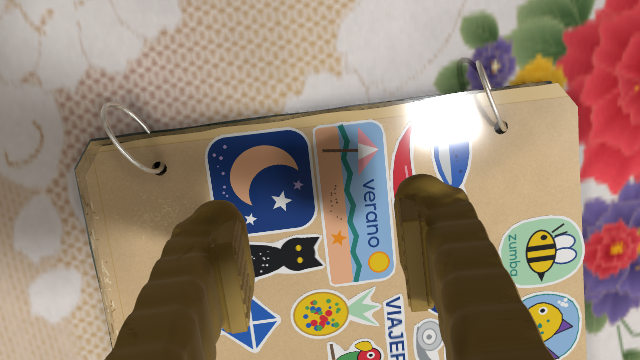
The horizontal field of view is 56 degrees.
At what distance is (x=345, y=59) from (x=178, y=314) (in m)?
0.18

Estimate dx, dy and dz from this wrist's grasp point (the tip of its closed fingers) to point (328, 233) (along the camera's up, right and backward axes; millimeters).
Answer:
(-3, 3, -73)

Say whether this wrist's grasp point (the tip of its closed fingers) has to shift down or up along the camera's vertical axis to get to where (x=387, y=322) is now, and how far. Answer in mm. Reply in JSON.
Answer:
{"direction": "down", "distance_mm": 51}

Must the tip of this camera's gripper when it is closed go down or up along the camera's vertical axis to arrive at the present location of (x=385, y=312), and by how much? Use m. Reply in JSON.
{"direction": "down", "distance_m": 0.046}

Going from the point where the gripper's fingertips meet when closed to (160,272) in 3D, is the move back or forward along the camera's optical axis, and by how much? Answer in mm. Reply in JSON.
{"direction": "back", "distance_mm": 49}

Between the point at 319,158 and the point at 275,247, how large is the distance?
1.98 inches

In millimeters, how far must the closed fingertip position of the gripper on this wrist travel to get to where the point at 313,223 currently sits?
71

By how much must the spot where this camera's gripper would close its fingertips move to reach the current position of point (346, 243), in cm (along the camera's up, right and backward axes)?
(-0.8, 1.2, -7.4)

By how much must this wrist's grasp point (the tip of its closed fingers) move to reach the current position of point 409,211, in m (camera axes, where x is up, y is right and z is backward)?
(0.013, 0.029, 0.030)

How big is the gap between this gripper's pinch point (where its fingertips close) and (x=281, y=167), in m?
0.07

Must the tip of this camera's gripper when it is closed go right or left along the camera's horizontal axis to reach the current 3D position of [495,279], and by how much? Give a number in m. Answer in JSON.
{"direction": "right", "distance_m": 0.041}

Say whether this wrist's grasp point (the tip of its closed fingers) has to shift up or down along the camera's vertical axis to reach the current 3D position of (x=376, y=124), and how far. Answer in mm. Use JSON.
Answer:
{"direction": "up", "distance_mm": 51}

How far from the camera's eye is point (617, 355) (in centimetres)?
34.3

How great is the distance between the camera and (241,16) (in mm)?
286

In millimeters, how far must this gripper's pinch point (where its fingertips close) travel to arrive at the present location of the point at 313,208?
70

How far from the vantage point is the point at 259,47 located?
0.29 meters

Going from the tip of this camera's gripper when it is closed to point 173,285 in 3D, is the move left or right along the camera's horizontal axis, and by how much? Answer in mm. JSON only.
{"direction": "left", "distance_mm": 43}

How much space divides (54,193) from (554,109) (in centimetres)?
25.1

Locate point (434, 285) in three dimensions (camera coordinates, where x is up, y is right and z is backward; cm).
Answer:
(-3.2, 3.5, -18.5)

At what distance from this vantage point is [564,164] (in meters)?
0.31
